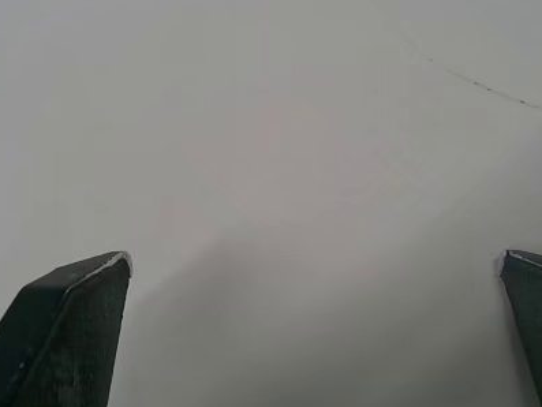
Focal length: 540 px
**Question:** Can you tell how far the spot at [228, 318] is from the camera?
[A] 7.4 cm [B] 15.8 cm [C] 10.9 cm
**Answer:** [C] 10.9 cm

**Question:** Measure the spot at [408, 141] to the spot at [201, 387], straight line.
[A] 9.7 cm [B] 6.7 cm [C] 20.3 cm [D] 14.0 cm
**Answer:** [B] 6.7 cm

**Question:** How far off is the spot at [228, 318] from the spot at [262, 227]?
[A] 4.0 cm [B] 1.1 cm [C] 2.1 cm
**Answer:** [C] 2.1 cm

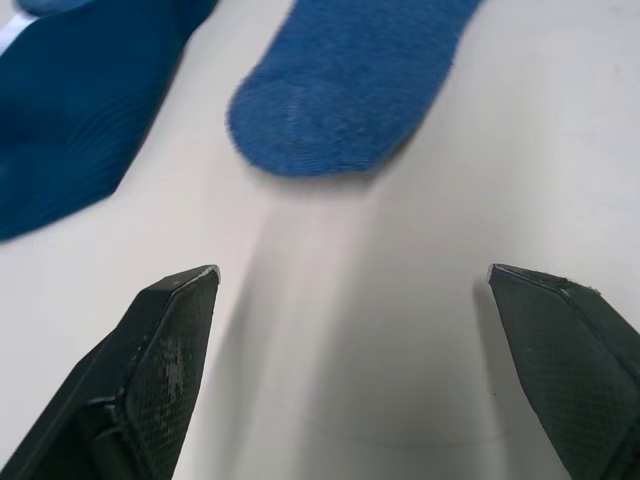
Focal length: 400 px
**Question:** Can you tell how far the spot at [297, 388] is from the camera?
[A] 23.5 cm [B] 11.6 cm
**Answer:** [B] 11.6 cm

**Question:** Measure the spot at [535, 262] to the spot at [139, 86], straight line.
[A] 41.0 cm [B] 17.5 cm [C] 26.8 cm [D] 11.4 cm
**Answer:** [B] 17.5 cm

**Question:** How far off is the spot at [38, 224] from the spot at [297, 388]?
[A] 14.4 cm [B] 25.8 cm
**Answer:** [A] 14.4 cm

